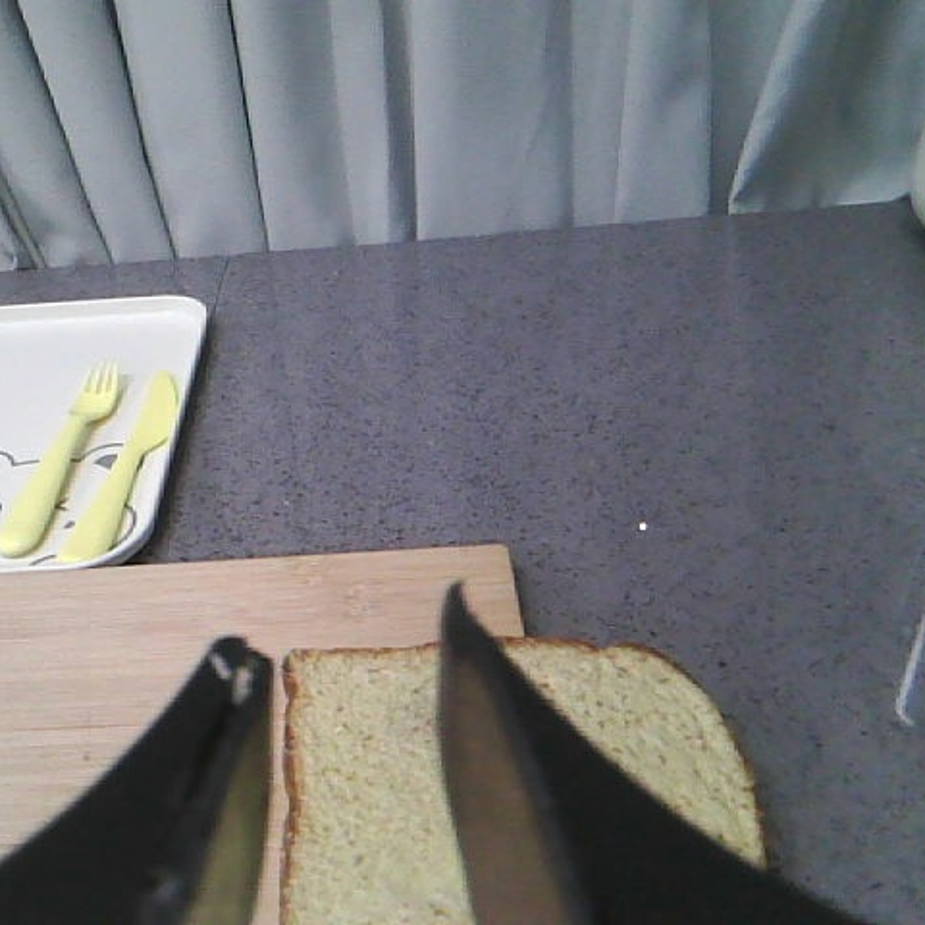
| the bread sideways correction | Right: 8 millimeters |
| the bread offset above or below gripper aim (wrist camera) | Down: 141 millimeters |
| the bread depth value | 279 millimeters |
